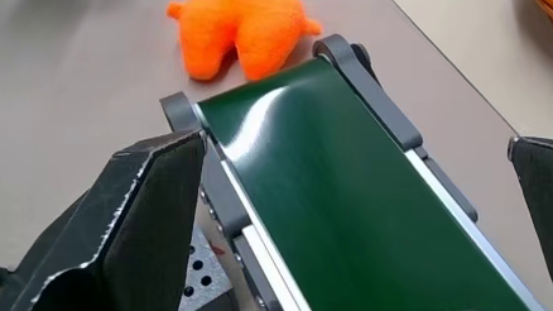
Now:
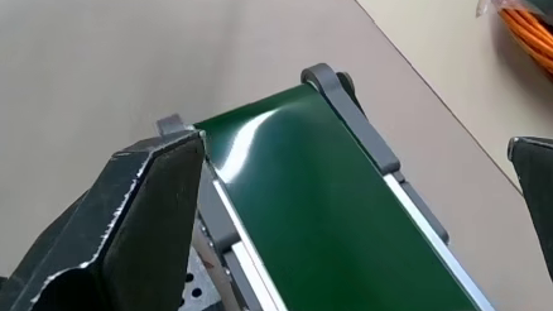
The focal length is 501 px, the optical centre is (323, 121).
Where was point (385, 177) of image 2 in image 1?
[407, 153]
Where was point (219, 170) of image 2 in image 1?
[227, 150]
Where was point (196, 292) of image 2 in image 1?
[205, 280]
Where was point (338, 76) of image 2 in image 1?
[353, 48]
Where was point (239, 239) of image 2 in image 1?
[249, 222]
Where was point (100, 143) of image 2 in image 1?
[103, 127]
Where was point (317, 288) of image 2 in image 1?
[336, 274]
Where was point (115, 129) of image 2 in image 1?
[119, 112]
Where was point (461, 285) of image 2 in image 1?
[493, 267]
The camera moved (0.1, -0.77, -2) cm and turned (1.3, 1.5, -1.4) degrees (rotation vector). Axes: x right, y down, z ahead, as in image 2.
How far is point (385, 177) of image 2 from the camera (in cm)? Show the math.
Match in image 1: (407, 153)
Lens distortion: small
Corrected for the turn = (407, 153) rotated by (-1.3, -1.5, 1.4) degrees = (393, 166)
Parallax in y = 166 - 177 = -11 px
Pixels from centre = 166 - 121 = 45 px
Depth = (focal length · move down - pixels from centre · move ahead) / parallax = (501 · (-0.77) - 45 · (-2)) / (-11) = (-385.77 - (-90)) / (-11) = -295.77 / (-11) = 26.9 cm
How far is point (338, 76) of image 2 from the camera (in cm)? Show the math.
Match in image 1: (353, 48)
Lens distortion: small
Corrected for the turn = (353, 48) rotated by (-1.3, -1.5, 1.4) degrees = (341, 60)
Parallax in y = 60 - 76 = -16 px
Pixels from centre = 60 - 121 = -61 px
Depth = (focal length · move down - pixels from centre · move ahead) / parallax = (501 · (-0.77) - (-61) · (-2)) / (-16) = (-385.77 - 122) / (-16) = -507.77 / (-16) = 31.7 cm
